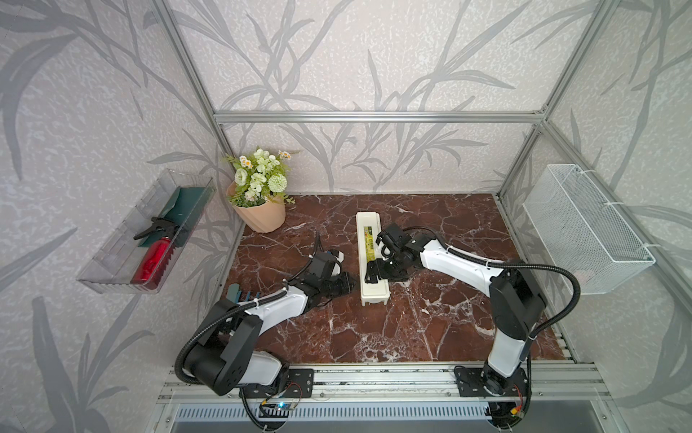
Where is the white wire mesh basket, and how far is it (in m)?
(594, 241), 0.633 m
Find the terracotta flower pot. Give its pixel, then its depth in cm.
(269, 216), 97.0 cm
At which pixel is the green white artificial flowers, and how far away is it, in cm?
(260, 179), 88.0 cm
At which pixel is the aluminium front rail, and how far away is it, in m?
(545, 384), 0.764 m
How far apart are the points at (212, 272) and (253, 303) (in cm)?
61.2
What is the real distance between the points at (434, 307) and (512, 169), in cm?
69.8
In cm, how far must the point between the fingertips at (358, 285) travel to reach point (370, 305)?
8.6
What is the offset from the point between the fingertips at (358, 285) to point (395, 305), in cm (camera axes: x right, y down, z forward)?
12.7, 7.3, 1.3
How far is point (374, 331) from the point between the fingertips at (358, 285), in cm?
15.1
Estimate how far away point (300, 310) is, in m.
0.62
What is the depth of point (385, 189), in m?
1.26
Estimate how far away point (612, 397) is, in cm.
73.2
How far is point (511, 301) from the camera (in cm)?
47.1
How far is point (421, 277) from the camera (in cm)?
96.8
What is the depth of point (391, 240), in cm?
72.3
